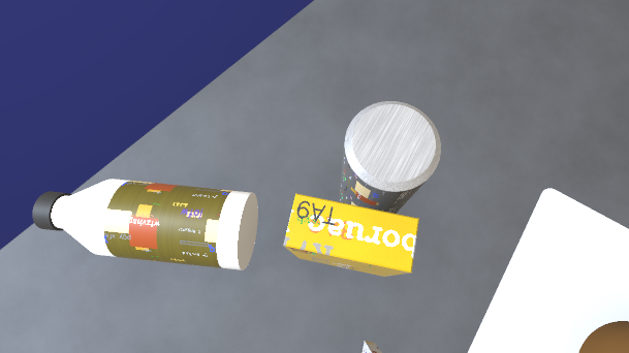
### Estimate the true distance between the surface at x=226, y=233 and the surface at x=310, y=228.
8cm

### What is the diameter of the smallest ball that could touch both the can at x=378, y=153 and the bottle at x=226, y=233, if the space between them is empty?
7cm

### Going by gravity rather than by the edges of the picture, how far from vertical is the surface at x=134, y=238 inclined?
56 degrees

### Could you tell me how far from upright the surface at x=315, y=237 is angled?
90 degrees

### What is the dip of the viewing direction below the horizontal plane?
74 degrees

